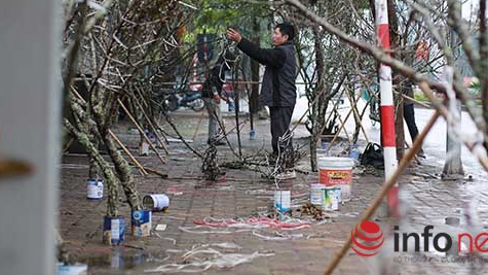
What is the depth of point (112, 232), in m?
13.992
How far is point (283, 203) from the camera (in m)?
16.984
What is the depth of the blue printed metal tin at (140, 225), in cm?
1475.8
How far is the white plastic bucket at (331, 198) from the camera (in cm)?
1782.8
